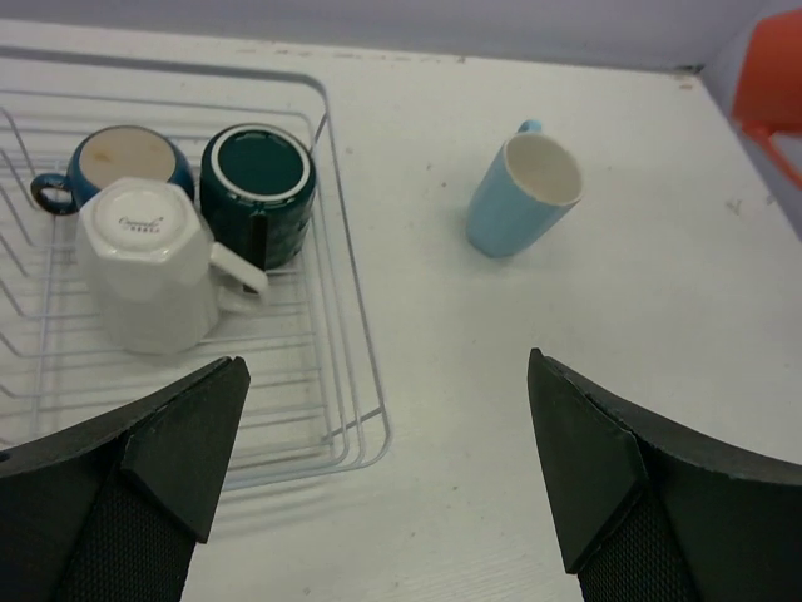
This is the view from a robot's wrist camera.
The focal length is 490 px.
**Is the TCP nearer the dark teal mug at (x=257, y=169) or the teal cup at (x=530, y=203)?**
the dark teal mug

**Ignoring left-right and up-down, how far ahead of the fingers along the approach axis is the white mug at (x=157, y=275) in inches?**
4.5 inches

**gripper to the white mug at (x=157, y=275): go left or go right?**
left

